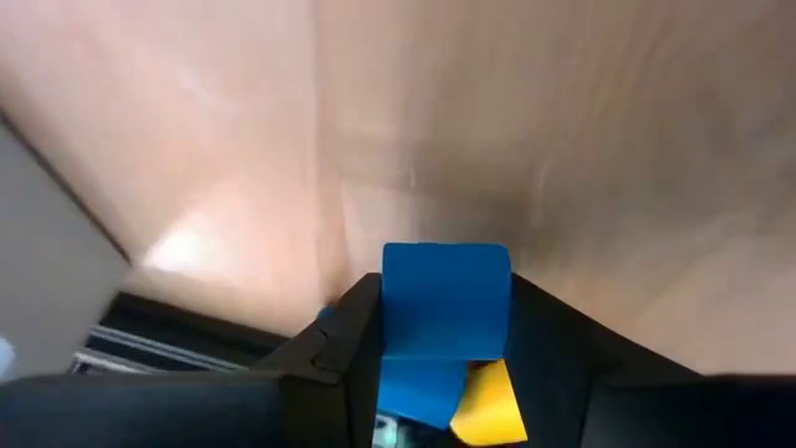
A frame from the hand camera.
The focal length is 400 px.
[request] 5 centimeters of clearance, enough for the blue block at pixel (445, 280)?
(A) Yes
(B) No
[reply] A
